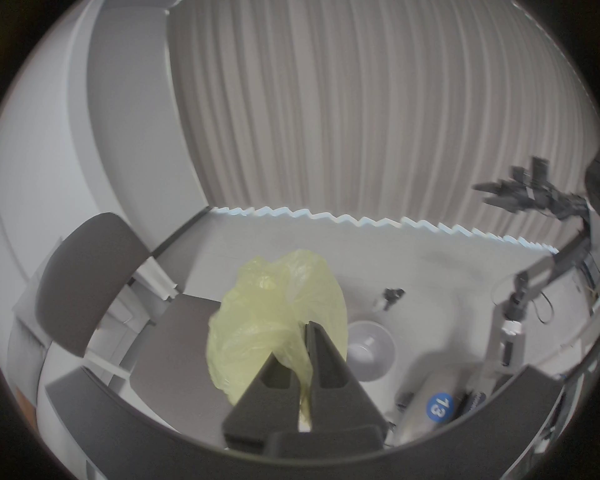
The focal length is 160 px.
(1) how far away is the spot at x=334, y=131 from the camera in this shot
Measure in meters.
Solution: 1.067 meters.
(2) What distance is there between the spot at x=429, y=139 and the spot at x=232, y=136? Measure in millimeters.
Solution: 1651 millimeters.
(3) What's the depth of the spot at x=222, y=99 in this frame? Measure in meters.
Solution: 1.075 meters.
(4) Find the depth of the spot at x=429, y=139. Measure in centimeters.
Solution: 84.9 centimeters.
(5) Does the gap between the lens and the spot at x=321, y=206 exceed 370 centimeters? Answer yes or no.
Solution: No.
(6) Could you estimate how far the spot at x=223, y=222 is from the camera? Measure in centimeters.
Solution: 174.8 centimeters.
